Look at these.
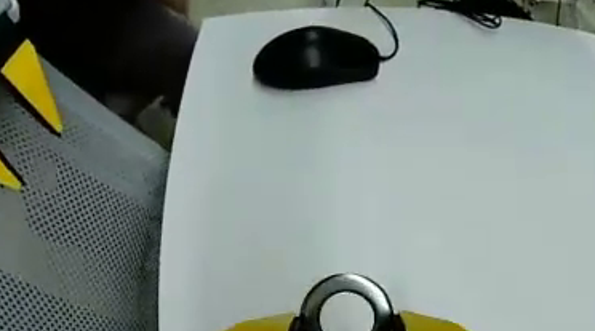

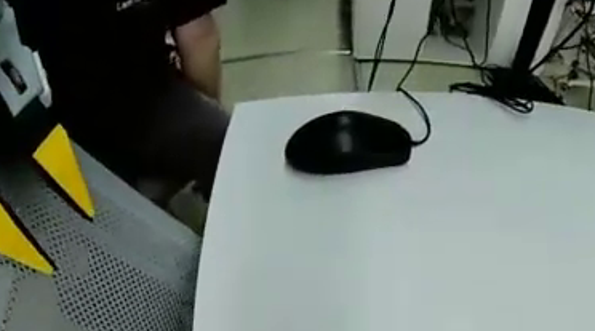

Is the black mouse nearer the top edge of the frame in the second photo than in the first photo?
no
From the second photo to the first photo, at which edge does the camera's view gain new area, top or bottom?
bottom
